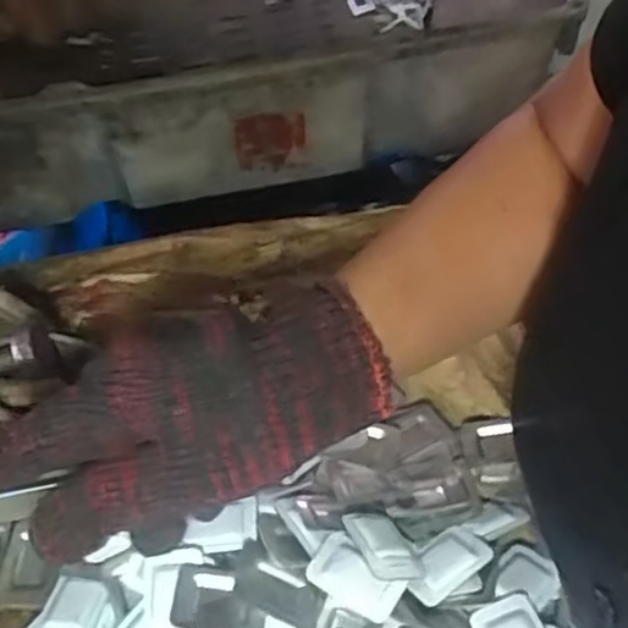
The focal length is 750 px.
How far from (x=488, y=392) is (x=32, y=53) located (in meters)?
0.673

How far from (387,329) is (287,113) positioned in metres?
0.333

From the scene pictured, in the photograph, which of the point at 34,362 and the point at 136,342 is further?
the point at 34,362

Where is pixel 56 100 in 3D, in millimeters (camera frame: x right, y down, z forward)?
(-191, -158, 537)

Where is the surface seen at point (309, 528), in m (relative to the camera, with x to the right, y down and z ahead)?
(-0.002, 0.097, 0.349)

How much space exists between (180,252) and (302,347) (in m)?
0.206

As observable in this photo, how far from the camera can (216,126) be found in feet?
1.965

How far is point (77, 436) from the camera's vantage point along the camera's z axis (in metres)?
0.280

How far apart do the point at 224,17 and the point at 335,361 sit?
704 mm

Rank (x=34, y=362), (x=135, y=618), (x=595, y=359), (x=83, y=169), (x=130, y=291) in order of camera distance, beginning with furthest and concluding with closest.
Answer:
(x=83, y=169), (x=130, y=291), (x=34, y=362), (x=135, y=618), (x=595, y=359)

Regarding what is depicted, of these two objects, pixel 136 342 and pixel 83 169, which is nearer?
pixel 136 342

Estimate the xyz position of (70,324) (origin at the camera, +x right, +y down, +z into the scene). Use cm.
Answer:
(-15.1, 0.6, 45.6)

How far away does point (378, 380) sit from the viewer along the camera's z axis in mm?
306

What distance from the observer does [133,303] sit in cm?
46.4

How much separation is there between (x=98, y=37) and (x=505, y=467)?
69.7cm

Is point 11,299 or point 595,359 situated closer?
point 595,359

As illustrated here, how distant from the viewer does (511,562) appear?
0.356m

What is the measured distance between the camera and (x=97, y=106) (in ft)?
1.796

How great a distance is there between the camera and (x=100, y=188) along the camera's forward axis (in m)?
0.662

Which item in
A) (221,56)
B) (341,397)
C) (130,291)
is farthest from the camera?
(221,56)

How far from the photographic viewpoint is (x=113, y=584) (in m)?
0.347

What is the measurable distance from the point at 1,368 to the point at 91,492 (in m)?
0.144

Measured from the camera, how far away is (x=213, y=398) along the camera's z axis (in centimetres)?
27.7
